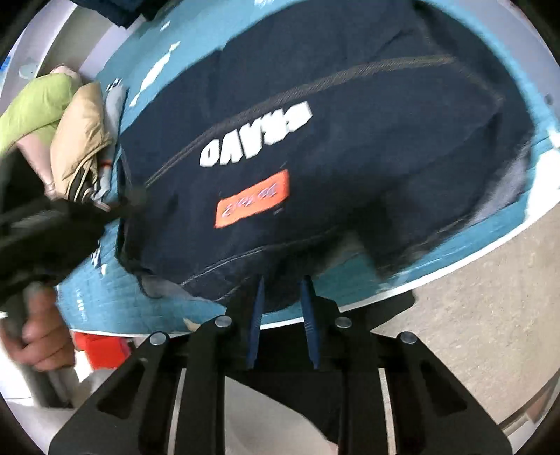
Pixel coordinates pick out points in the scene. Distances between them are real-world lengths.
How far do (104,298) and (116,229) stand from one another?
0.160 m

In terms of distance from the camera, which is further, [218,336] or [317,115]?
[317,115]

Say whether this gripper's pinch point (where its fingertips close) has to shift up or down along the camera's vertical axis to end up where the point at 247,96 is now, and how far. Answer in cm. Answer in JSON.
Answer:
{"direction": "up", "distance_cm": 16.8}

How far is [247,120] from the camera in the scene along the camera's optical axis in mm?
183

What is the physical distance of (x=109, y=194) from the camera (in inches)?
12.08

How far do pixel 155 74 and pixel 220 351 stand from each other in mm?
482

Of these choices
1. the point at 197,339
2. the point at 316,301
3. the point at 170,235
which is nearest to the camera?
the point at 197,339

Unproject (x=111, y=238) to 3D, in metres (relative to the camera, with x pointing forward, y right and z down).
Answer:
(0.298, -0.297, 0.017)

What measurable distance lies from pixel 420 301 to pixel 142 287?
78.3cm

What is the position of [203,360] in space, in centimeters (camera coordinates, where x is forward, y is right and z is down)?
(5.8, -2.5, 4.3)

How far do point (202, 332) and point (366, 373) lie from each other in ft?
0.197

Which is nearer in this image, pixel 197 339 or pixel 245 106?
pixel 197 339

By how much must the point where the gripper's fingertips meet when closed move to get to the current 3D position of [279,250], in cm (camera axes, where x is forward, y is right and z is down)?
(3.0, -0.2, -2.1)

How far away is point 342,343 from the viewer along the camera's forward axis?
0.069 m

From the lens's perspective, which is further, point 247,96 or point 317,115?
point 247,96

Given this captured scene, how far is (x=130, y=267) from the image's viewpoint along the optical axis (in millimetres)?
236

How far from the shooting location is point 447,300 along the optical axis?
0.562m

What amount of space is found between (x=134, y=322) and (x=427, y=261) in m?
0.389

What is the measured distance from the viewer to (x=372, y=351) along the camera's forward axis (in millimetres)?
61

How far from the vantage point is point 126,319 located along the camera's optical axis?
27.4 cm

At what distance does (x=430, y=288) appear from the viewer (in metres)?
0.592

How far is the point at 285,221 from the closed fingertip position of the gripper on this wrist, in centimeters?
5.1

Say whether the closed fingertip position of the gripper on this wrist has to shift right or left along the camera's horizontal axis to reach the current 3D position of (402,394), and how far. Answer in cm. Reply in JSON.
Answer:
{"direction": "right", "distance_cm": 3.9}

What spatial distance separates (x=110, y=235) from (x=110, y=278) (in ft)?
0.259

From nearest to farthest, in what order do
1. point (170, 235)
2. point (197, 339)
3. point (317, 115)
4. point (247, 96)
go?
1. point (197, 339)
2. point (317, 115)
3. point (247, 96)
4. point (170, 235)

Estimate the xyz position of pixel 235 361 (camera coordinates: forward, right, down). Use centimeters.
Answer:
(6.3, -1.5, 4.5)

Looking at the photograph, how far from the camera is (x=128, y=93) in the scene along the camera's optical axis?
336mm
